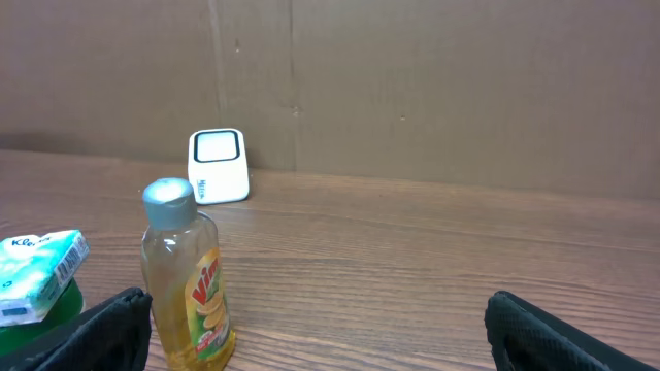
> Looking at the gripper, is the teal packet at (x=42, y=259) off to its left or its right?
Easy: left.
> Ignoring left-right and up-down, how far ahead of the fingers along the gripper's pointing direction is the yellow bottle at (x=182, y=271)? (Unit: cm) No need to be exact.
About 11cm.
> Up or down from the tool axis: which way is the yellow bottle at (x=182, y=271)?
Go down.
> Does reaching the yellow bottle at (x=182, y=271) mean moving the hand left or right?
Left.
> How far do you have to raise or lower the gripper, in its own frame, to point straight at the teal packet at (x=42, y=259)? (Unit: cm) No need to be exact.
The gripper should go 7cm down.
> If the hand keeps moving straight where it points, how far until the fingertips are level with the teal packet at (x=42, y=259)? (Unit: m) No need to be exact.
0.12m in the pointing direction.
